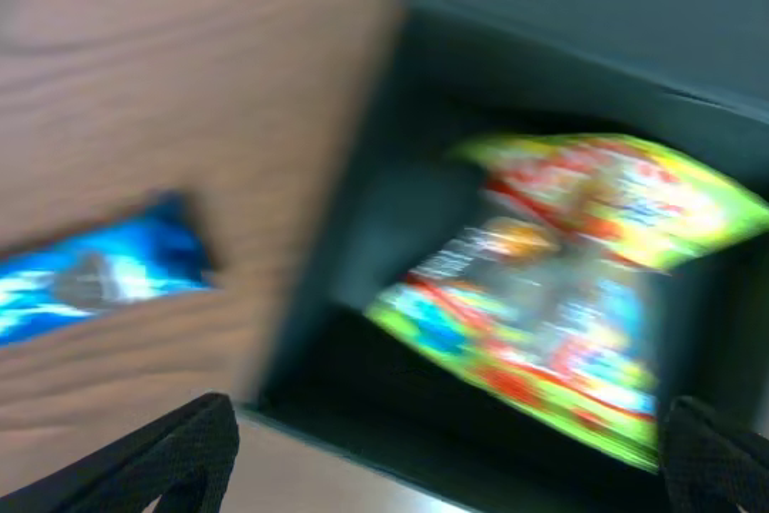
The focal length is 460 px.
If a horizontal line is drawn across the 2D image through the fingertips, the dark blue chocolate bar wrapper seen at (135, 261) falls above it.
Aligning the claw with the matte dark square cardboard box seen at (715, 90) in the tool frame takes 10cm right and 5cm up.
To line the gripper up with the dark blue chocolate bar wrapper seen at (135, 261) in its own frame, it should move 16cm left and 3cm down.
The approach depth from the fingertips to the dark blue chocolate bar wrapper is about 14cm.
